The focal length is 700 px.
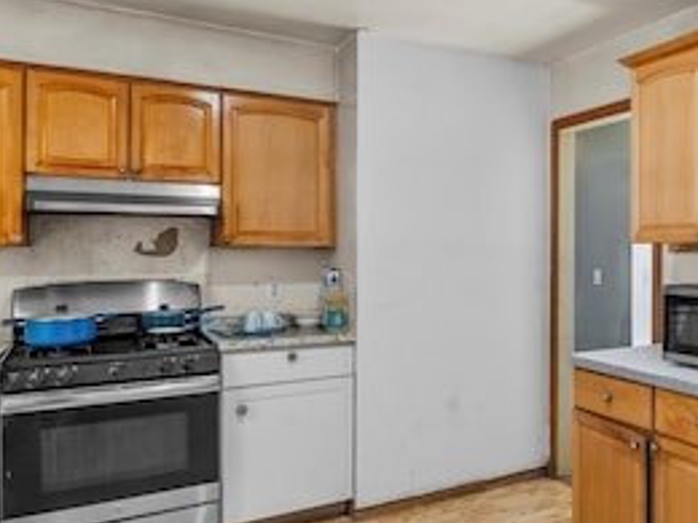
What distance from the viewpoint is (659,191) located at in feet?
8.31

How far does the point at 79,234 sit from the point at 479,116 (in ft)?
6.76

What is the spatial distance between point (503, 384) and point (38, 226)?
2413 millimetres

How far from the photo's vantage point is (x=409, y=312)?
145 inches

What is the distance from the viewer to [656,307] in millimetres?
3207

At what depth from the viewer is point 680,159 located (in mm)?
2428

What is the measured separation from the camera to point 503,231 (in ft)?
12.6

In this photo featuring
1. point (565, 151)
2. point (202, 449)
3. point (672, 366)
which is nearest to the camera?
point (672, 366)

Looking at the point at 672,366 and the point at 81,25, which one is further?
the point at 81,25

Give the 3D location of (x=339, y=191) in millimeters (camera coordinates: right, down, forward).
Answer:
(2, -377, 3862)

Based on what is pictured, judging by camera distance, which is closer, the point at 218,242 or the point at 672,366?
the point at 672,366

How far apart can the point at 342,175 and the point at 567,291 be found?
1481mm

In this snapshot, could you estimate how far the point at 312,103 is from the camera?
3845 millimetres

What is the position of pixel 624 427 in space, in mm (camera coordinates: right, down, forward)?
(1002, 606, 2363)

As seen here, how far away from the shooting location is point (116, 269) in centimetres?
380

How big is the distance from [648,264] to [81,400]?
259cm

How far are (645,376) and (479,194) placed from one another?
176 centimetres

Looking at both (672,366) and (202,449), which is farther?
(202,449)

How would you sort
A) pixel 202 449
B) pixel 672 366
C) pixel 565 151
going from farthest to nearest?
1. pixel 565 151
2. pixel 202 449
3. pixel 672 366

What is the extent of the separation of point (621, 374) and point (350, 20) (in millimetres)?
2123

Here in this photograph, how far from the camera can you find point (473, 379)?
380 centimetres

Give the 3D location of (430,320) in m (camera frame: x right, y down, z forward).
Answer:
(0.47, 0.31, 3.73)

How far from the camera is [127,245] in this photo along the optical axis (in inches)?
150
